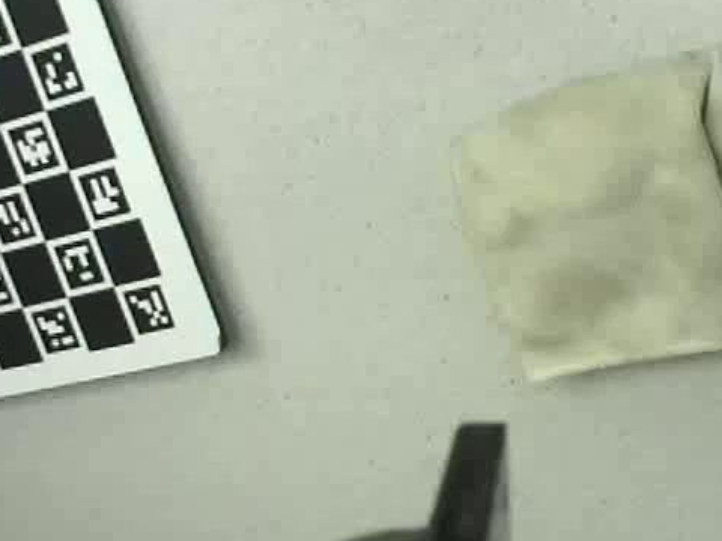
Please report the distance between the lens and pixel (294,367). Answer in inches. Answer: 23 in
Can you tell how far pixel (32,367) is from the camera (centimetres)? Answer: 64 cm
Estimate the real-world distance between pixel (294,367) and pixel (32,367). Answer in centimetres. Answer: 14 cm
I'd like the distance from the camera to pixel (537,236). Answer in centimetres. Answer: 48 cm
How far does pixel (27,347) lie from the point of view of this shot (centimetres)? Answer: 63 cm
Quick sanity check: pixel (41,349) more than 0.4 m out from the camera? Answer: yes
